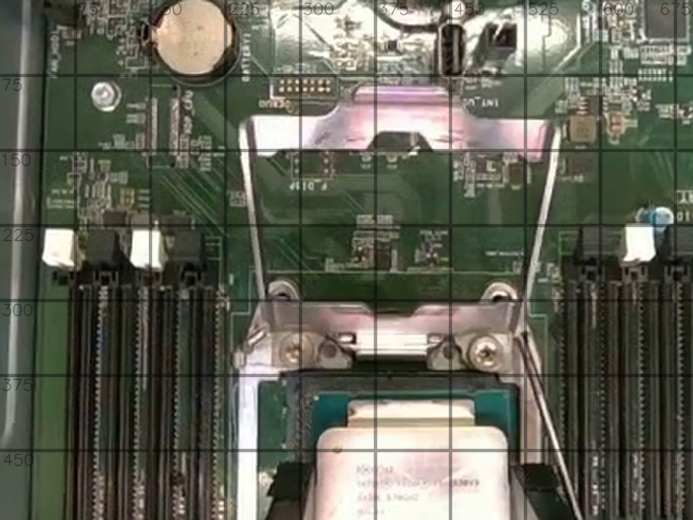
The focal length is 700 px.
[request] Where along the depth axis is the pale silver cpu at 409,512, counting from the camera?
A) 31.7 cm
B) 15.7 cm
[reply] B
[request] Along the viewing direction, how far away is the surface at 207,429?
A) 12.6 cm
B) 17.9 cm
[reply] B
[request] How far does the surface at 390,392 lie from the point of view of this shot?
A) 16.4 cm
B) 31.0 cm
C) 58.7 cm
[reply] A
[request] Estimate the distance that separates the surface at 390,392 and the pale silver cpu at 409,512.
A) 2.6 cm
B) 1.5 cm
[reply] A
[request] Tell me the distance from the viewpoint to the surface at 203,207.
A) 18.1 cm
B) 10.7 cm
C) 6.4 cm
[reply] A
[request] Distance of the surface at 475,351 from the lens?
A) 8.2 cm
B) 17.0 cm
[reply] B
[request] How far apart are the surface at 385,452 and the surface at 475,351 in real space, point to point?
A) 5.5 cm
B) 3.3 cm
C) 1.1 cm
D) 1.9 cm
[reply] B
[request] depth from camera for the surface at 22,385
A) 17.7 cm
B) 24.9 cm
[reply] A
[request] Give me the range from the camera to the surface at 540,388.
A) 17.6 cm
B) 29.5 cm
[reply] A
